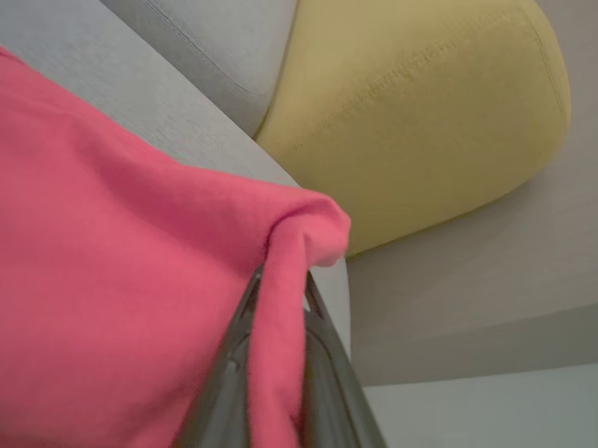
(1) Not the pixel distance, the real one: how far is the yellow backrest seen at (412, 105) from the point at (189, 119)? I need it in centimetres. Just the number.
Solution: 26.9
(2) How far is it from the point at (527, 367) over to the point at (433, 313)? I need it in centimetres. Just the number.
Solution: 15.7
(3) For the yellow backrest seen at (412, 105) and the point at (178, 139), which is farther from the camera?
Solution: yellow backrest seen at (412, 105)
